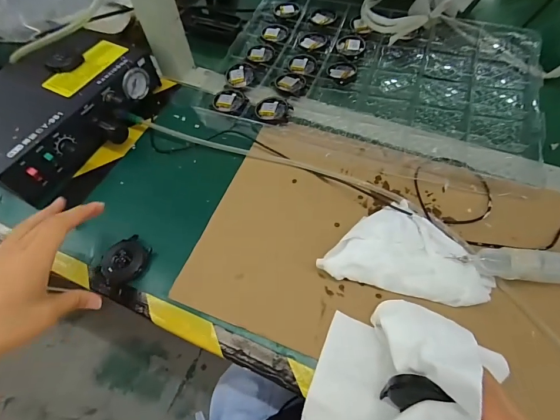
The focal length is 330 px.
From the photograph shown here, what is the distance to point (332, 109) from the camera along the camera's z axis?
45.5 centimetres

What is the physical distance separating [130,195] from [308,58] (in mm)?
328

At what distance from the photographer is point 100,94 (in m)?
0.417

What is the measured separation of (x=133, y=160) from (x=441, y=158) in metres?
0.389

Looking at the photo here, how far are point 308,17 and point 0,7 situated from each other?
1.359 ft

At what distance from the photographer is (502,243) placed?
346mm

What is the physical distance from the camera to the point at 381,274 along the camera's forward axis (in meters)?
0.319

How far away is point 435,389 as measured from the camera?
0.791 ft

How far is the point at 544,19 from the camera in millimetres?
592

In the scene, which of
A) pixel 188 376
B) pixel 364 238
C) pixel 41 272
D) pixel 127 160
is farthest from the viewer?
pixel 188 376

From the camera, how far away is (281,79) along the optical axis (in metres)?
0.482

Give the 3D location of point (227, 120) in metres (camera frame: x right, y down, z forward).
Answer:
(-0.072, -0.124, 0.455)

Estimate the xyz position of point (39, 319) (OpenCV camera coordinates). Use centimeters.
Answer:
(-18.5, 8.5, 26.4)

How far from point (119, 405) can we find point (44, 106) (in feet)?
2.920

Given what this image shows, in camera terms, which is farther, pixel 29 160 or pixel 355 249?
pixel 29 160

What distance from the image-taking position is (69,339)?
3.394 ft

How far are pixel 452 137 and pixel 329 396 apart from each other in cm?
32.9

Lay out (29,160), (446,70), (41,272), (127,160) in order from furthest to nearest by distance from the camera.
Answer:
(446,70) → (127,160) → (29,160) → (41,272)

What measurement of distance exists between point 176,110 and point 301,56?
208 mm

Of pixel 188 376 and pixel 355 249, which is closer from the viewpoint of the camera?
pixel 355 249

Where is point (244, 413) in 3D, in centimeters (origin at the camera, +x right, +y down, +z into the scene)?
(-4.7, 27.4, 46.0)

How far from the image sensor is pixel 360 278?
0.325m

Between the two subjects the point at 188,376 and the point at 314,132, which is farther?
the point at 188,376
